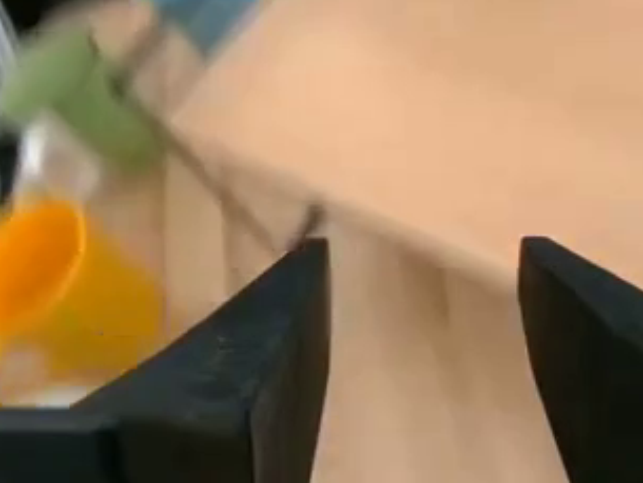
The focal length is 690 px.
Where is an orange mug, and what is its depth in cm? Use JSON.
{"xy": [57, 300], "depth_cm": 37.5}
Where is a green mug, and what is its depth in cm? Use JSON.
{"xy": [57, 81], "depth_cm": 51.4}
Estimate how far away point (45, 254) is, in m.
0.444
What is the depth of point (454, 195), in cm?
26.5
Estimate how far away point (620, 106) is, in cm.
26.2
